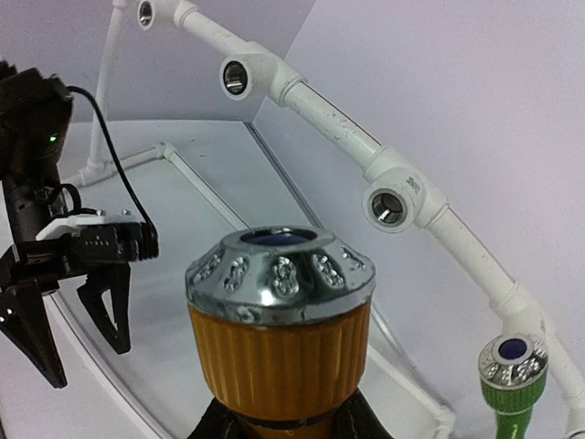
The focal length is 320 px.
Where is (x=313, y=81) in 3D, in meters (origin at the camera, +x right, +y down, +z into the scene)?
(0.073, -0.356, 0.759)

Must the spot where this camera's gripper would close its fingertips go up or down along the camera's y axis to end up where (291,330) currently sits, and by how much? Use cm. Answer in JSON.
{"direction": "up", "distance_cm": 3.2}

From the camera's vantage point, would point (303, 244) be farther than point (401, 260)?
No

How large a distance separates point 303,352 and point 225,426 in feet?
0.095

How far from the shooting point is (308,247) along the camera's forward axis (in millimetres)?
61

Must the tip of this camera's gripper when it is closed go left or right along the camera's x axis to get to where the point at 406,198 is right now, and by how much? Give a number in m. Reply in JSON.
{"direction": "right", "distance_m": 0.076}

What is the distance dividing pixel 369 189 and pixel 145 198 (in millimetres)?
511

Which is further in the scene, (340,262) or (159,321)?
(159,321)

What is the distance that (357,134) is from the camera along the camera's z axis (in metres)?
0.226

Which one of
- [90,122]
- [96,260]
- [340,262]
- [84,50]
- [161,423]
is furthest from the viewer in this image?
[90,122]

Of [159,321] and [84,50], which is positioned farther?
[84,50]

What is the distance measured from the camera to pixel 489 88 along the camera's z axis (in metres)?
0.441

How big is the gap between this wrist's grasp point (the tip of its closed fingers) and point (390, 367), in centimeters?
58.4

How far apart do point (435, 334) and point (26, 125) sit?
725 millimetres

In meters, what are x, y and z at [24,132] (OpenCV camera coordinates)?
(-0.168, -0.057, 0.149)

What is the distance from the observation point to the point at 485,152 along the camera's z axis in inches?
18.56

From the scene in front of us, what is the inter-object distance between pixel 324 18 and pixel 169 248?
0.662m

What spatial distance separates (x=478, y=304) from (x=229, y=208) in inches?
21.16

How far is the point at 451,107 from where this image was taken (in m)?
0.507

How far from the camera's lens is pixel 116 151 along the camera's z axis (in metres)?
0.624

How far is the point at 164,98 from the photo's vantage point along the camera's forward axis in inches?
29.61

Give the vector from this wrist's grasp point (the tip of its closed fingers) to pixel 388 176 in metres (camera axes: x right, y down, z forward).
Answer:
(0.066, -0.080, 0.108)

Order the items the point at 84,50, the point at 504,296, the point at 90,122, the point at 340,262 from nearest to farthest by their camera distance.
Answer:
1. the point at 340,262
2. the point at 504,296
3. the point at 84,50
4. the point at 90,122

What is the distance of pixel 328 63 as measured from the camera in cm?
71.4

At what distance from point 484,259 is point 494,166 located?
0.355 meters

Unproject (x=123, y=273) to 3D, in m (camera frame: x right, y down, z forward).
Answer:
(-0.139, 0.045, 0.245)

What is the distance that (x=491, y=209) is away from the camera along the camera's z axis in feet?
1.571
